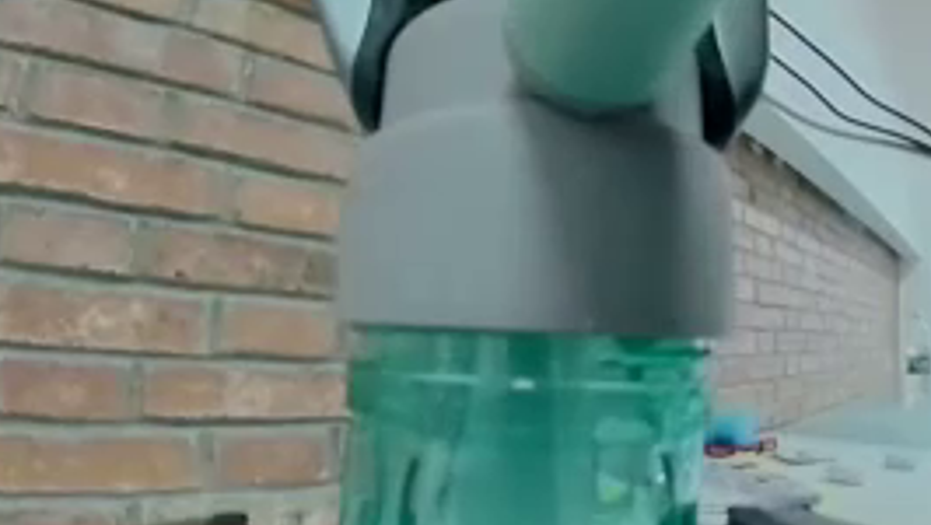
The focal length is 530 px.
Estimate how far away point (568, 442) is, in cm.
6.6
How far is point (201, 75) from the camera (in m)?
0.431
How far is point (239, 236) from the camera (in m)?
0.448
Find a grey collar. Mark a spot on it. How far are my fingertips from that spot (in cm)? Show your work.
Where the fingertips would meet: at (538, 509), depth ≈ 11.0 cm
Grey collar: at (540, 211), depth ≈ 6.7 cm
Ahead = object depth - fingertip depth = 6.7 - 11.0 = -4.3 cm
Right of the fingertips ≈ -0.3 cm
Down from the fingertips ≈ -6.0 cm
Total distance = √(ahead² + right² + down²) = √((-4.3)² + (-0.3)² + (-6.0)²) = 7.4 cm
